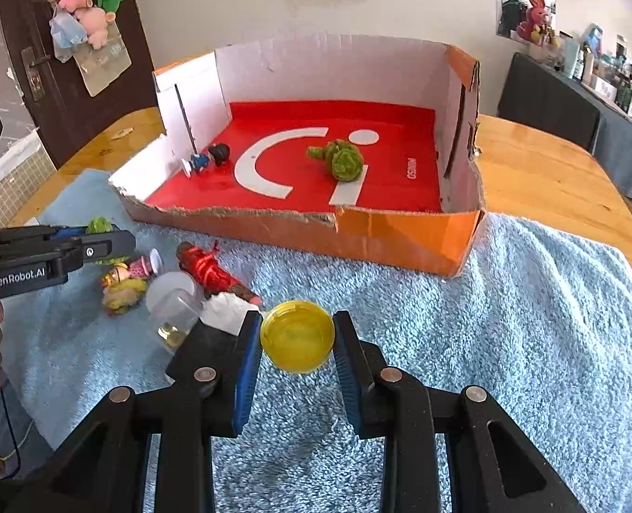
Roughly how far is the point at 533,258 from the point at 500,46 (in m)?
1.246

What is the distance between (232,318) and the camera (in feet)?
0.433

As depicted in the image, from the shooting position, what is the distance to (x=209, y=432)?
0.061 meters

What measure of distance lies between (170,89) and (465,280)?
315 millimetres

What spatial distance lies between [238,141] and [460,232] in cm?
26.6

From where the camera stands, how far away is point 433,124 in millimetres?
275

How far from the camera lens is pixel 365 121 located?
0.985ft

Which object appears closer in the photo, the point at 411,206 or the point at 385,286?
the point at 385,286

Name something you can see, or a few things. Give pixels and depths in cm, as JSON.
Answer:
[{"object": "yellow cap", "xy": [297, 338], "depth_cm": 11.1}, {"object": "green toy", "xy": [99, 226], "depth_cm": 15.6}, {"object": "small doll", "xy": [139, 267], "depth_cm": 18.0}]

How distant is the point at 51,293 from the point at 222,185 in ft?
0.655

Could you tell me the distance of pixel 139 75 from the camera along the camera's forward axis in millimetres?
1127

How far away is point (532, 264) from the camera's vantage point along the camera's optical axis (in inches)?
6.40

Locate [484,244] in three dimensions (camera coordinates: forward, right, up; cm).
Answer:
(17.8, 12.0, 0.8)

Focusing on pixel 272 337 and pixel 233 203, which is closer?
pixel 272 337

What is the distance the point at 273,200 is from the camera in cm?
22.1

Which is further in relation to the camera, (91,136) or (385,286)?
(91,136)

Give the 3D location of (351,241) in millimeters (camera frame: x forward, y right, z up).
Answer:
(161, 20, 8)

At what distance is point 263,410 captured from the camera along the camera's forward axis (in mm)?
126
